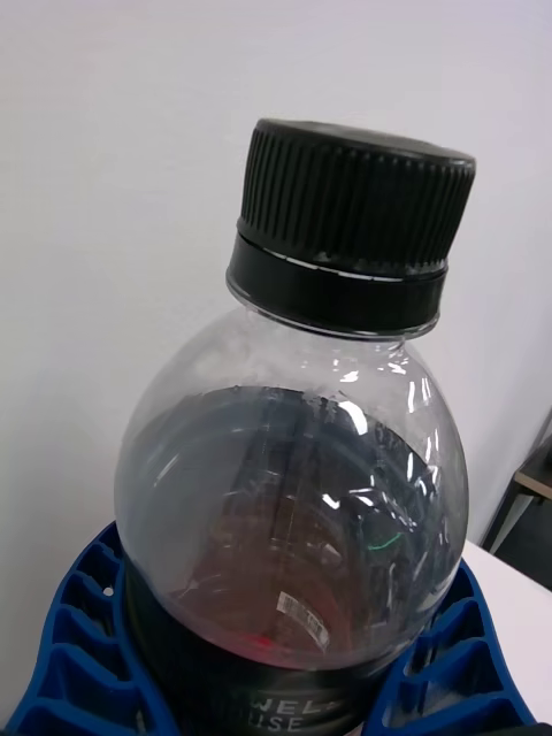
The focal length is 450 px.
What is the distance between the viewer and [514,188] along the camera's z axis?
40.9cm

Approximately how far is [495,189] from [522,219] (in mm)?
96

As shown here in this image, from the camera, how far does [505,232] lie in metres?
0.435

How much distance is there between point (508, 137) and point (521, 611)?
2.032 ft

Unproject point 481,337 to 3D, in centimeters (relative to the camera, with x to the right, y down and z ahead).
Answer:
(23.1, -3.7, 50.4)

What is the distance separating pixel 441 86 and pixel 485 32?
0.049 meters

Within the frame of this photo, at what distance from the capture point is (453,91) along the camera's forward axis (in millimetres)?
290

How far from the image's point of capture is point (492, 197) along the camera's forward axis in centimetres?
38.3

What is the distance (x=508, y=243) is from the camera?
450 millimetres

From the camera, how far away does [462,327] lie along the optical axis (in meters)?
0.447

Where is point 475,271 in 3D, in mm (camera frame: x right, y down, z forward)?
(186, -91, 417)

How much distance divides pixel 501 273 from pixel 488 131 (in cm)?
17.3

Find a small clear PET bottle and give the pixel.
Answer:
(292, 483)

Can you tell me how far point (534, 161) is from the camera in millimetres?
416

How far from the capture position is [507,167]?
0.382 meters
